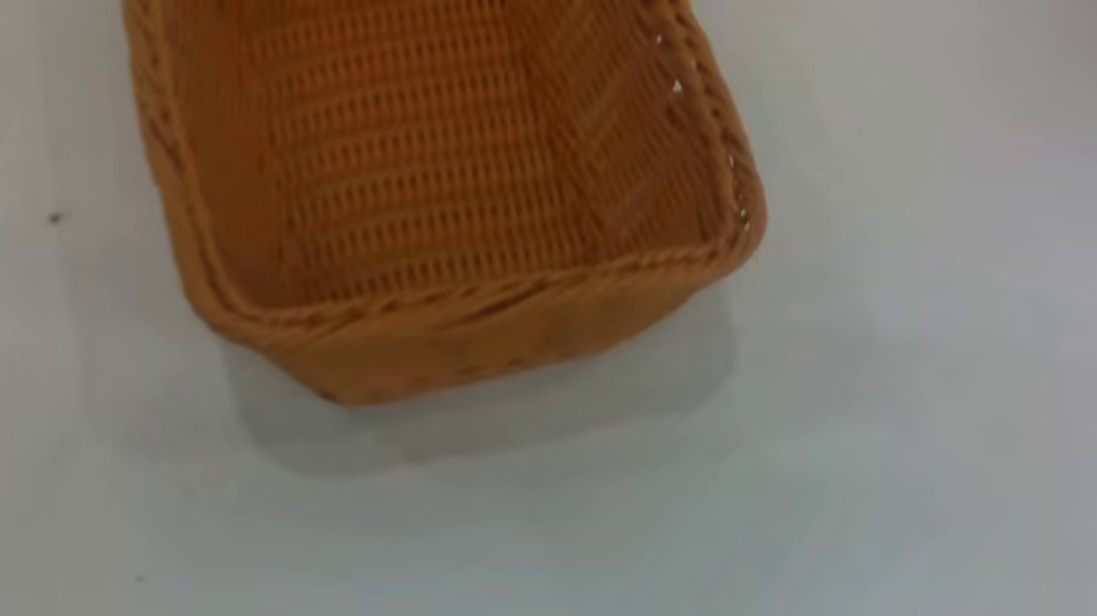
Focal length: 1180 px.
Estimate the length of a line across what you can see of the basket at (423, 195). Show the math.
Real span ≈ 19.7 cm
Edge pixels: (164, 202), (763, 202)
Span in pixels = 763 - 164 = 599 px
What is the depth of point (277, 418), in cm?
46.2
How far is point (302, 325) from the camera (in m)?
0.362
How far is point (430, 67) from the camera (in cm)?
52.2
